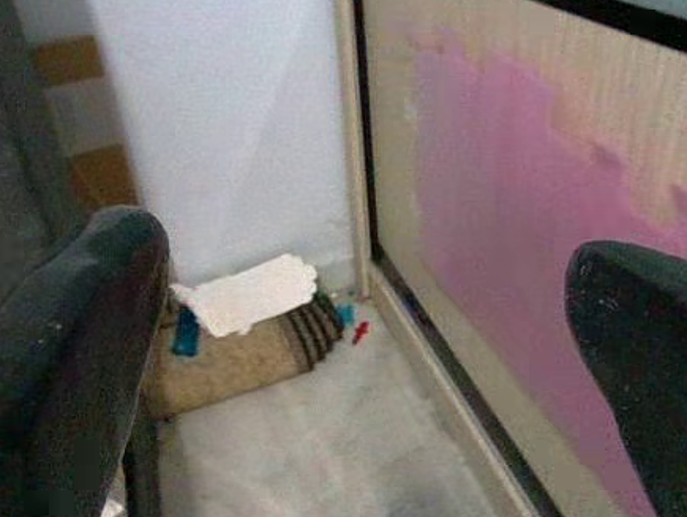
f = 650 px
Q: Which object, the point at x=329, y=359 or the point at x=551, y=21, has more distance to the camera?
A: The point at x=329, y=359.
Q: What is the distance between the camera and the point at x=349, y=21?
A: 103.5 centimetres.
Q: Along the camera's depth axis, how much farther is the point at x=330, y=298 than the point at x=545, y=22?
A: 77.6 centimetres.
